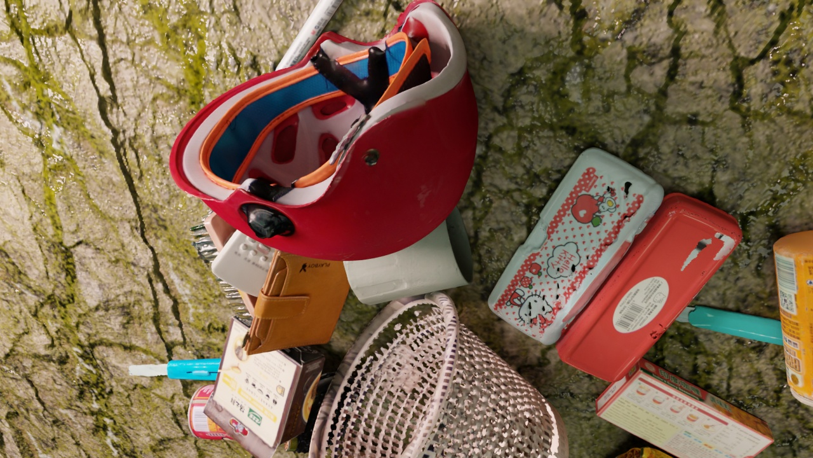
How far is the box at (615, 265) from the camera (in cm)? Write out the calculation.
Opposite edges: (680, 192), (567, 364)
Physical size ≈ 19.1 cm
Apparent size = √((680 - 567)² + (364 - 192)²) = 206 px
Focal length ≈ 580 px
Depth = focal length × physical size / apparent size = 580 × 19.1 / 206 = 53.8 cm
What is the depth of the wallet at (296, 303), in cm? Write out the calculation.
Opposite edges: (254, 305), (344, 304)
Physical size ≈ 9.2 cm
Apparent size = √((344 - 254)² + (305 - 304)²) = 90 px
Depth = focal length × physical size / apparent size = 580 × 9.2 / 90 = 59.3 cm
